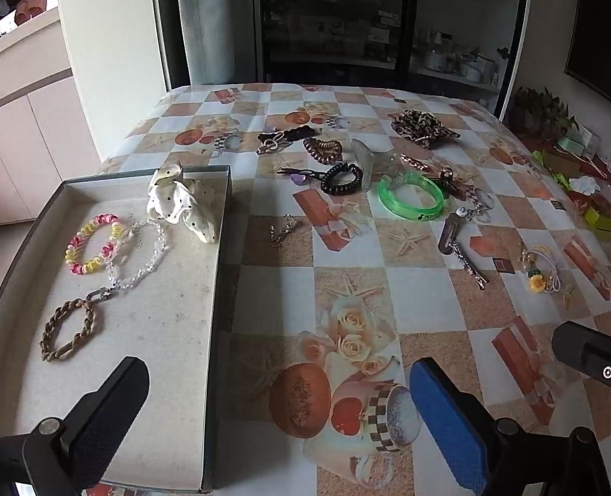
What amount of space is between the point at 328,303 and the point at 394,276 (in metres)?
0.07

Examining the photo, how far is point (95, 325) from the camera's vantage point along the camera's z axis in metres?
0.20

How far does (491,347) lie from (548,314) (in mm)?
95

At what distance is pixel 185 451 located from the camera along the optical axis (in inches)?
6.13

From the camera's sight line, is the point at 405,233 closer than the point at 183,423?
No

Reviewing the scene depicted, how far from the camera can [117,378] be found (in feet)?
0.26

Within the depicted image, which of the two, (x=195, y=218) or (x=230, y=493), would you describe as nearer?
(x=230, y=493)

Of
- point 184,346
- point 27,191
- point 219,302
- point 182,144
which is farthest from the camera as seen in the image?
point 27,191

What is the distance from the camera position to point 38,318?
0.20 m

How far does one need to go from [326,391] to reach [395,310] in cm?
8.8

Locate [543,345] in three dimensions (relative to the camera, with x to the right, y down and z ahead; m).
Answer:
(0.220, 0.083, 0.217)

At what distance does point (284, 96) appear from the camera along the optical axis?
557 mm

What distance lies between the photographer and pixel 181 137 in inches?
16.67

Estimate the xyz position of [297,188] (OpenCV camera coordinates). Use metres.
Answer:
(-0.008, -0.066, 0.346)

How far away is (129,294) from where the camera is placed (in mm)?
227

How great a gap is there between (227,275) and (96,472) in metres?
0.21

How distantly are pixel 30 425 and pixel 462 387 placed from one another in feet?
1.07

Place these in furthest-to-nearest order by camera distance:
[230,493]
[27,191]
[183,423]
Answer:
1. [27,191]
2. [183,423]
3. [230,493]

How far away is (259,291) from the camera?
0.25 m

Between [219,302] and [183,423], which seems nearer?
[183,423]

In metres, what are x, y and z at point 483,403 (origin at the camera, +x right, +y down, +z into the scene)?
(0.135, 0.112, 0.186)

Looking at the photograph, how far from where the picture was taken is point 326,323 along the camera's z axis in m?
0.23

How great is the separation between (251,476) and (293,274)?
162 mm
